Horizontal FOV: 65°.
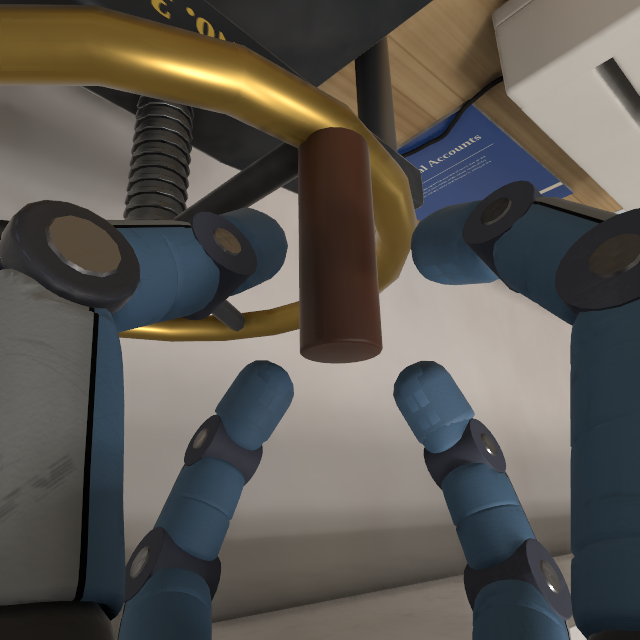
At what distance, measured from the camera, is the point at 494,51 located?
21.72 inches

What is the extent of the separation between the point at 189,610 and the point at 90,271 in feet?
0.259

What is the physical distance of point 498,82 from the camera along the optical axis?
579mm

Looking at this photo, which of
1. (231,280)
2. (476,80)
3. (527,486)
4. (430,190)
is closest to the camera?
(231,280)

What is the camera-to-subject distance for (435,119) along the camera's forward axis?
648 millimetres

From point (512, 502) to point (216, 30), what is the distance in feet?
0.845

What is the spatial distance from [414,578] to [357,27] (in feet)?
2.198

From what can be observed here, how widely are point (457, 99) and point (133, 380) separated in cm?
49.8

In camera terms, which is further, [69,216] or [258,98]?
[258,98]

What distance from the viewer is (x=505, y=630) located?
0.333ft

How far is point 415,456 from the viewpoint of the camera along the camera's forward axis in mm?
772

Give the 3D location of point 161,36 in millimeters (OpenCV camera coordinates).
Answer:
(-39, -69, 124)

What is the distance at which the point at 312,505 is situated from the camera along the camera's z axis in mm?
616

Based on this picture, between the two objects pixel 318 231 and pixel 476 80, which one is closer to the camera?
pixel 318 231

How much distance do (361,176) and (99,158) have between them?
0.497 metres

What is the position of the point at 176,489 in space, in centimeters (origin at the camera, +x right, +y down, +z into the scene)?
(-3.8, 4.4, 13.2)

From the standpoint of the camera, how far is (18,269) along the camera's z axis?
0.208 ft

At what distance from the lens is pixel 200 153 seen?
64.7 centimetres

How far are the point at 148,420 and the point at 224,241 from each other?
0.451 m

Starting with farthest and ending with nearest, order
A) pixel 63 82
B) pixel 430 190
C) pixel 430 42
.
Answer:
pixel 430 190 > pixel 430 42 > pixel 63 82

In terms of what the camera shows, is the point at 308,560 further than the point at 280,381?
Yes

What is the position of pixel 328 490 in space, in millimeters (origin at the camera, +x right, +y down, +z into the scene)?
(11, 216, 640)

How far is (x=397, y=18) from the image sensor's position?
380 millimetres
